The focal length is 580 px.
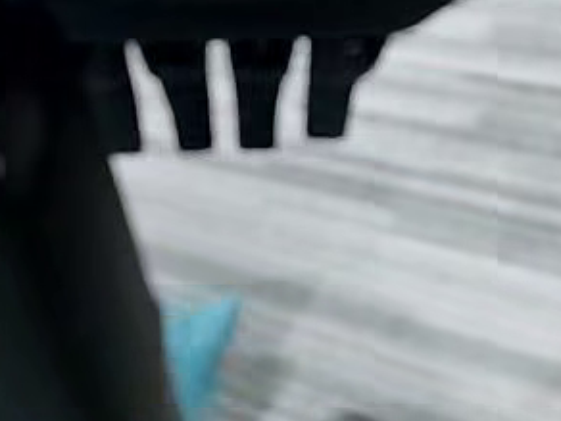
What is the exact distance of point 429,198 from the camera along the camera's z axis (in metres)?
0.634

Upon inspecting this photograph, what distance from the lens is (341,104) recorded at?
0.157 metres

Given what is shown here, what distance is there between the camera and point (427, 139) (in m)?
0.649

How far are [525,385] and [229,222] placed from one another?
0.334 metres

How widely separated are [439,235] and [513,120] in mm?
154

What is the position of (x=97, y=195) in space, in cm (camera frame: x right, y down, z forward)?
(-2.4, -0.2, 7.4)

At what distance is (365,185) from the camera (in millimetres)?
646

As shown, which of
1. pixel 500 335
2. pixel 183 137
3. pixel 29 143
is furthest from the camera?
pixel 500 335

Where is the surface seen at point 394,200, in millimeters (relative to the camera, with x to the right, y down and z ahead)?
(123, -12, 638)

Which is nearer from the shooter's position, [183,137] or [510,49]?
[183,137]

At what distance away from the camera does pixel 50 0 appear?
0.064 metres

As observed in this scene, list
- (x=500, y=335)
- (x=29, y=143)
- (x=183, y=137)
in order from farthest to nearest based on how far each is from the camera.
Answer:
(x=500, y=335), (x=183, y=137), (x=29, y=143)

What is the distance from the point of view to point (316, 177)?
25.82 inches

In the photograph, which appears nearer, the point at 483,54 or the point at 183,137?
the point at 183,137

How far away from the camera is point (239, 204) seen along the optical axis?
663 mm

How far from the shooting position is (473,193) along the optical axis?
62.8 cm

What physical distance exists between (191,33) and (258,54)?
0.042m

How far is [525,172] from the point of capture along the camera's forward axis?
62.7 cm

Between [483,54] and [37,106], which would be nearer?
[37,106]

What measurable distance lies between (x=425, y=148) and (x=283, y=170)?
16.0 cm

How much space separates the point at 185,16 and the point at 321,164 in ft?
1.936

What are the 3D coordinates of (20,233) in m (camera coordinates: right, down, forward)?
(-0.029, 0.002, 0.063)

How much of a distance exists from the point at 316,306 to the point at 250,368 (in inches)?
3.65
